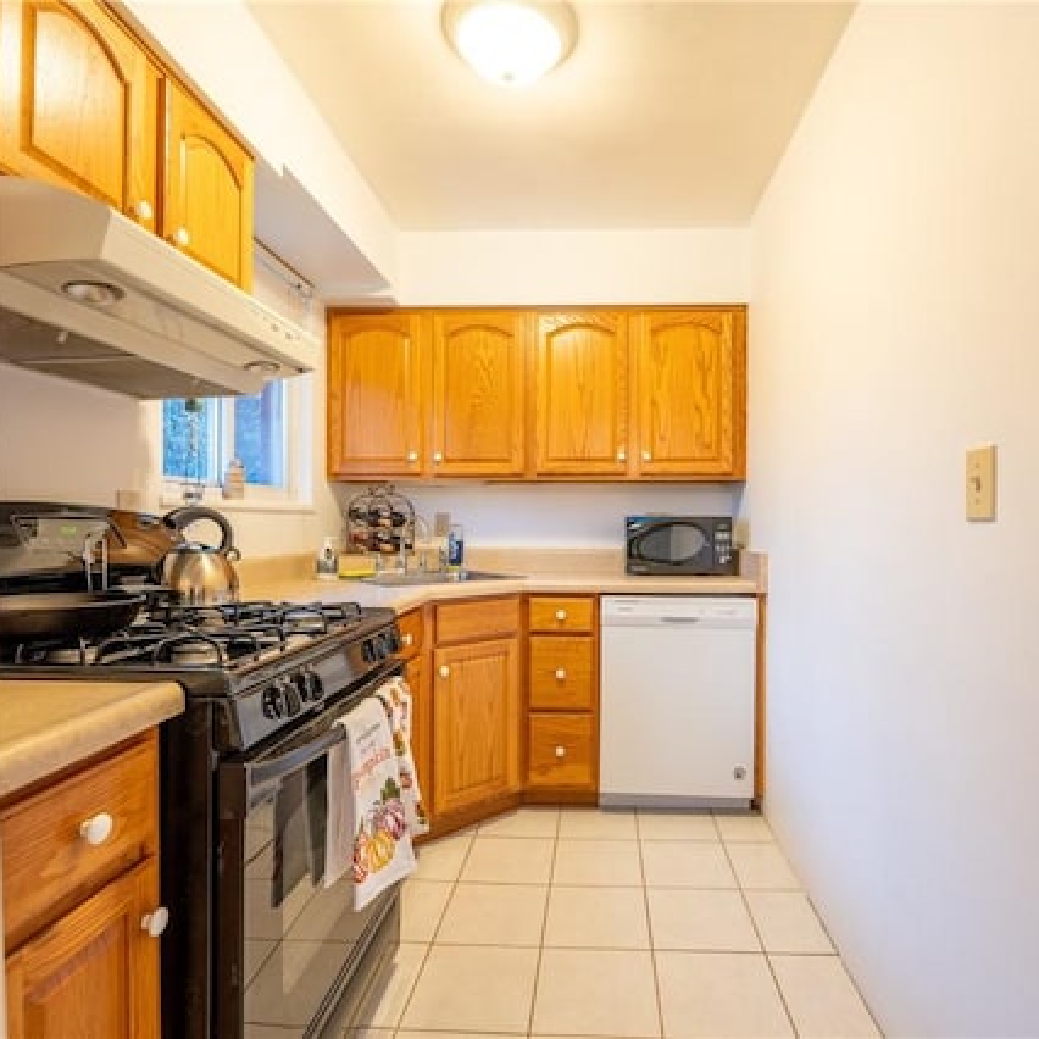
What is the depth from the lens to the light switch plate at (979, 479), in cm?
100.5
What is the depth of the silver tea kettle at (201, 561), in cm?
144.7
